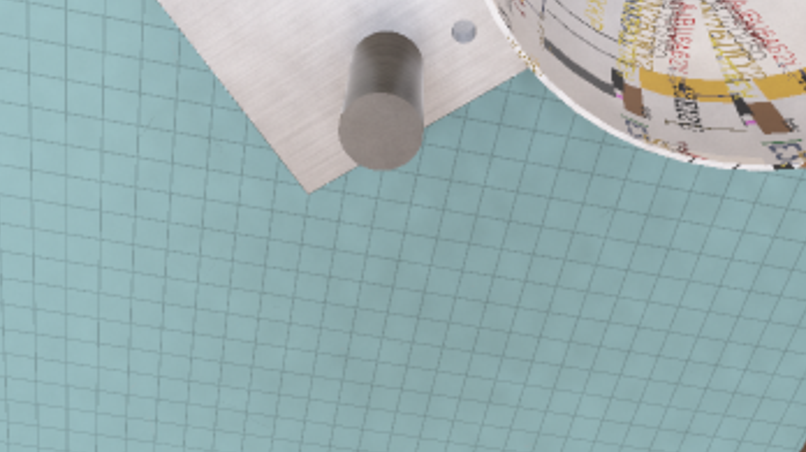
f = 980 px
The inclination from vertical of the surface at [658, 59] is 14°.
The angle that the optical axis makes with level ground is 60°.
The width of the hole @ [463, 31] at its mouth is 0.008 m.
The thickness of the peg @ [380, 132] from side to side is 0.023 m.
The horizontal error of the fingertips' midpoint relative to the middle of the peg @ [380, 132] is 0.009 m.
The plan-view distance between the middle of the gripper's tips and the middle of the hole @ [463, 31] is 0.033 m.
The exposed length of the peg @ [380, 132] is 0.048 m.
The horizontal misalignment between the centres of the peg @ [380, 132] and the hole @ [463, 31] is 0.026 m.
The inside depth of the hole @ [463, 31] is 0.009 m.
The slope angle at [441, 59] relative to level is 0°.
